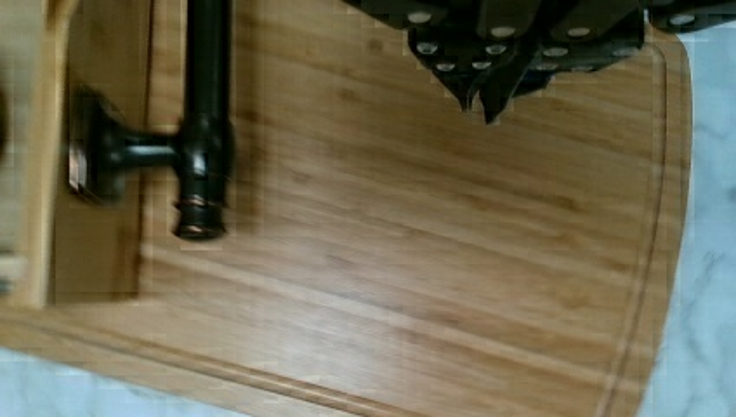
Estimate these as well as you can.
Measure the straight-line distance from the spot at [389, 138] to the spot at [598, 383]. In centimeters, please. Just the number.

19.2

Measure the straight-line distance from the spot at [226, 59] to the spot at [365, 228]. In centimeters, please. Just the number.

12.4

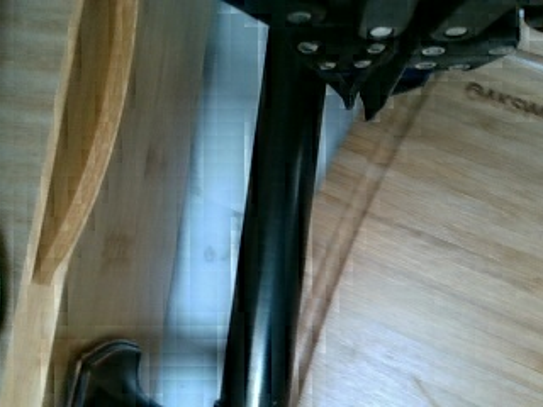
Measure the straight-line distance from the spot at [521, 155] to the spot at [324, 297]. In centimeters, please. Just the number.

10.4

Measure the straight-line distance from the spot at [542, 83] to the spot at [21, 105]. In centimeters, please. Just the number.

24.3

